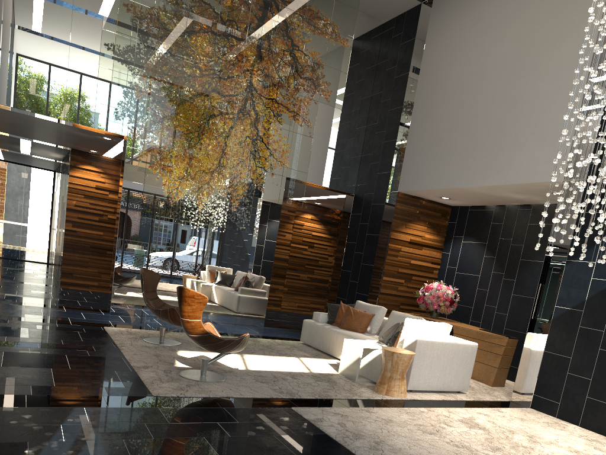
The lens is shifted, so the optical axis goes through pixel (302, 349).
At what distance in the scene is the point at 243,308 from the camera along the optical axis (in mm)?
9545

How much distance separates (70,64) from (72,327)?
3918 millimetres

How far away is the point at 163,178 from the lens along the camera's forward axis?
836 centimetres

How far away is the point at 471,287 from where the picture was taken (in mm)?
9042

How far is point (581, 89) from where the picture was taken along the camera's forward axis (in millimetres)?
4303

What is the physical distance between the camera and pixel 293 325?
35.3 ft

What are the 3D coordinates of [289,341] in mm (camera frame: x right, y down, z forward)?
(-232, -145, 8504)

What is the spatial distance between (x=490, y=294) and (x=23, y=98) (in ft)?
25.4

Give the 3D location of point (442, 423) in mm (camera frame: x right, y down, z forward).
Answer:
(1376, 724, 5019)

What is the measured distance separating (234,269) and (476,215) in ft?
14.5

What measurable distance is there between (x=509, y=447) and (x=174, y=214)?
5.70 meters

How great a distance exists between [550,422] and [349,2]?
7.15 meters

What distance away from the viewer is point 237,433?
385 cm

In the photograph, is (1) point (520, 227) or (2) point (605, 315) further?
(1) point (520, 227)

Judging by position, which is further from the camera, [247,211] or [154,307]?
[247,211]

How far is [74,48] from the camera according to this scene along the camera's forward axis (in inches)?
291

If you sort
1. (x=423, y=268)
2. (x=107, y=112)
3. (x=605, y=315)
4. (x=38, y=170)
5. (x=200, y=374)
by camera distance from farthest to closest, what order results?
(x=38, y=170) → (x=423, y=268) → (x=107, y=112) → (x=605, y=315) → (x=200, y=374)

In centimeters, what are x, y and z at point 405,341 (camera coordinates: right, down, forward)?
(124, -11, 620)

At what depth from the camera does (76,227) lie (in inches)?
415

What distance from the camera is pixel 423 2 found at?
28.3 ft

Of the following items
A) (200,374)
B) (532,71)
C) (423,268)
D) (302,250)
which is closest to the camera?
(200,374)

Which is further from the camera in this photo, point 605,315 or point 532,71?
point 532,71

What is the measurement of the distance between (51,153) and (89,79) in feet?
15.1
